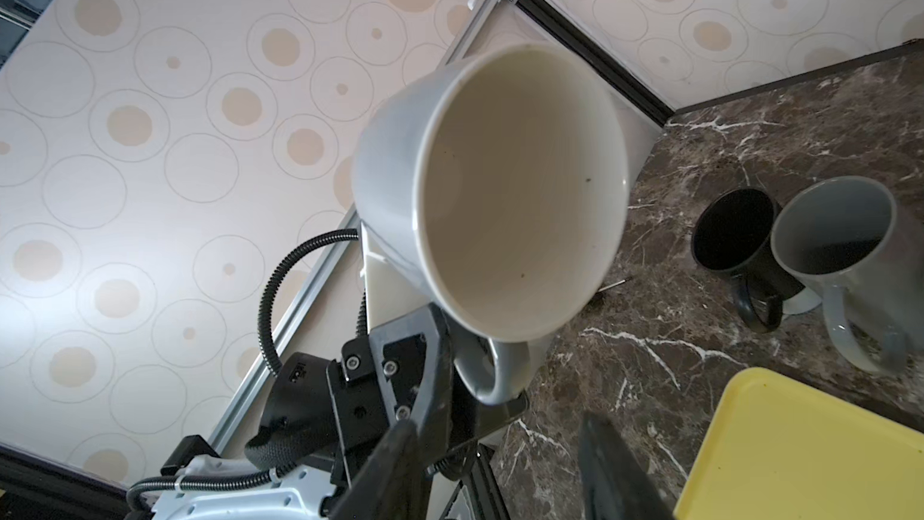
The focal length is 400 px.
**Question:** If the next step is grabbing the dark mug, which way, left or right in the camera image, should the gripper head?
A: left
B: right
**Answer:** B

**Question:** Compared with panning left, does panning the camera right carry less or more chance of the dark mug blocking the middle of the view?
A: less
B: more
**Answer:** B

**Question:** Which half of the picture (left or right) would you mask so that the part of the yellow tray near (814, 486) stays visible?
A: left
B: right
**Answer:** A

